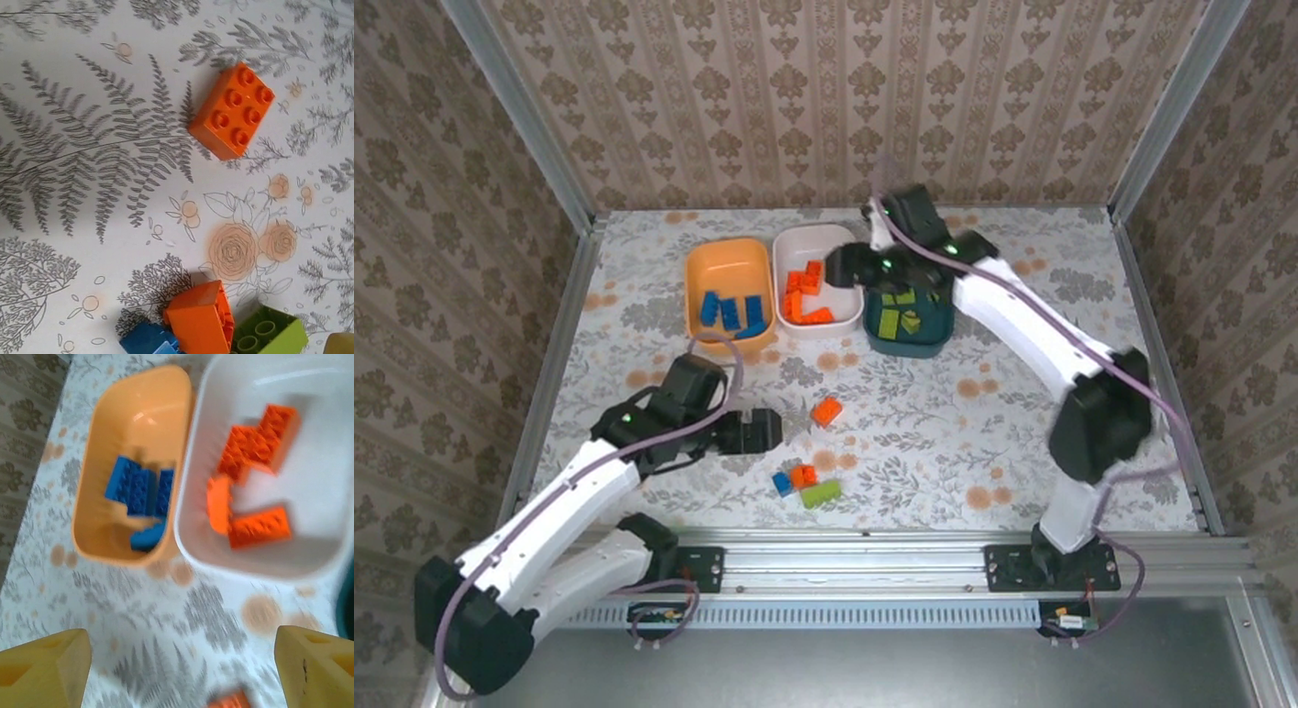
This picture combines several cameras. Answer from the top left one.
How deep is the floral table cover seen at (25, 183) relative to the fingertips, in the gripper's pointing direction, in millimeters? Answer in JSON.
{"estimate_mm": 105}
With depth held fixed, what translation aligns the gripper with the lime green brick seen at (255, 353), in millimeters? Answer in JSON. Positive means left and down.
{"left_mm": -69, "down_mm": 95}
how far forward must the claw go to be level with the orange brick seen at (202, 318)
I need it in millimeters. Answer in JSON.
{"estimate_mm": 85}
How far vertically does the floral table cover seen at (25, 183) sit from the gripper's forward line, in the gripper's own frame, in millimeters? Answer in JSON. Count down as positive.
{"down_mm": -8}
